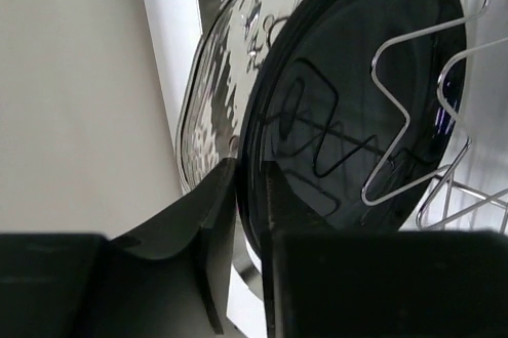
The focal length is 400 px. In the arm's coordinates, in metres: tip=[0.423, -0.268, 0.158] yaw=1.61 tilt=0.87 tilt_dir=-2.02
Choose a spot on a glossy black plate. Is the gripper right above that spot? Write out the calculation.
Glossy black plate: at (353, 79)
Going straight down, the gripper lands at: (288, 147)
Offset right in the image ≈ 0.005 m
Offset up in the image ≈ 0.022 m
Image right, in the arm's axes = (cos(yaw), sin(yaw)) = (cos(1.61), sin(1.61)) = (-0.039, 0.999)
Image up, in the arm's axes = (-sin(yaw), cos(yaw)) = (-0.999, -0.039)
Move = offset right × image right + offset up × image up = 0.005 × (-0.039, 0.999) + 0.022 × (-0.999, -0.039) = (-0.022, 0.004) m
Goal = tip + move = (0.423, -0.268) + (-0.022, 0.004) = (0.401, -0.264) m
Distance to move = √((-0.022)² + 0.004²) = 0.022 m
Lined up (within 0.02 m)? 0.022 ≥ 0.02, so no
